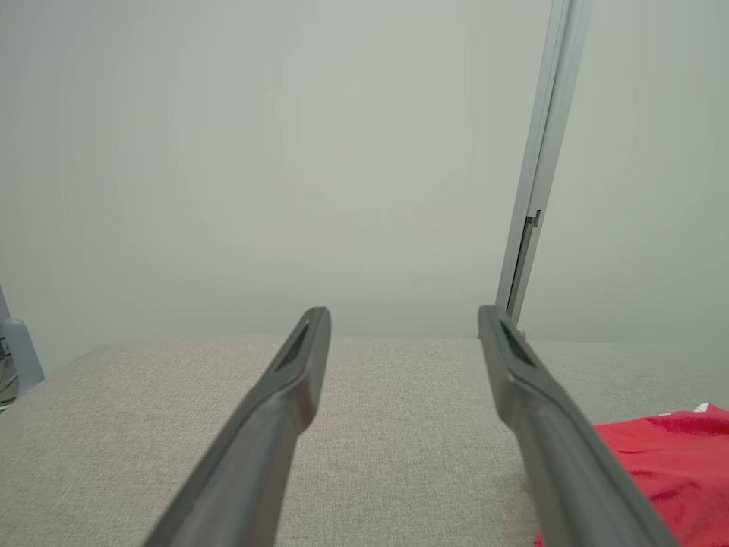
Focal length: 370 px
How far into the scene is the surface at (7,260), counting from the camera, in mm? I'd say 739 mm.
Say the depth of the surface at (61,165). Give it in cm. It's about 67.8 cm away.
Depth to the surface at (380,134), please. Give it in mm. Somewhere near 653 mm.
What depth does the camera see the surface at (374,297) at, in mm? Roughly 759 mm.
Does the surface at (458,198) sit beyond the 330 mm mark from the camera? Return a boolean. true
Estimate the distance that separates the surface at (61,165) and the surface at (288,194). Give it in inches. Somewhere around 14.7 in.
